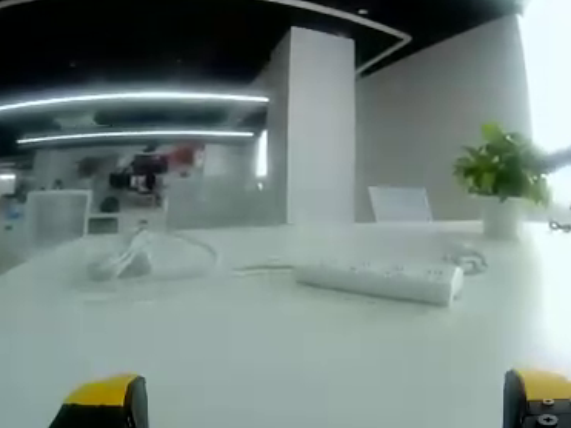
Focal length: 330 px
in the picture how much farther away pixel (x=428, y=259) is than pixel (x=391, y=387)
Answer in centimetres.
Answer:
38 centimeters.
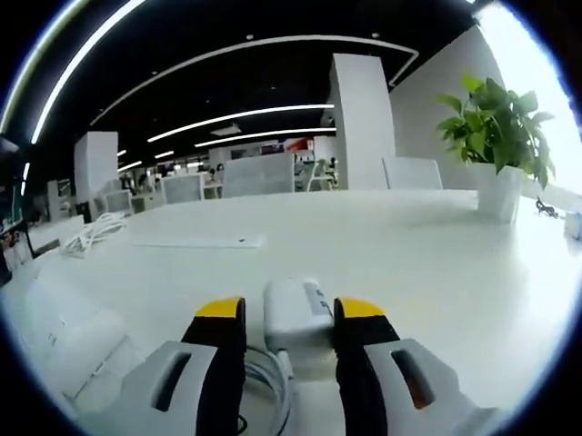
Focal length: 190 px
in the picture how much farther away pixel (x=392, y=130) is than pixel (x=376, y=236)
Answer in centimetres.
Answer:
185 centimeters.
